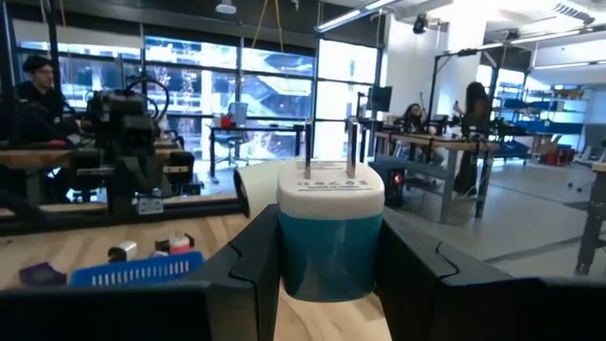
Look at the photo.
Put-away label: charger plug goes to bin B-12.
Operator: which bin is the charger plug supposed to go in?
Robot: The charger plug goes in bin B-12.
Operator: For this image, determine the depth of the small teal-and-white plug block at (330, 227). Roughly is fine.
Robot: 84mm.
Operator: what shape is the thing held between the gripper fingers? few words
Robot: Rounded block with two prongs
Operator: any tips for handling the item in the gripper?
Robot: Grip it by the sides of the body and keep the metal prongs from hitting anything so they don't bend.
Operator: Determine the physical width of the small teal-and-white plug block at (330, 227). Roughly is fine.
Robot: About 29mm.
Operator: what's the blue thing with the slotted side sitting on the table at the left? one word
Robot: Basket
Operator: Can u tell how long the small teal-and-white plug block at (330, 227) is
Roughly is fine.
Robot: close to 43mm
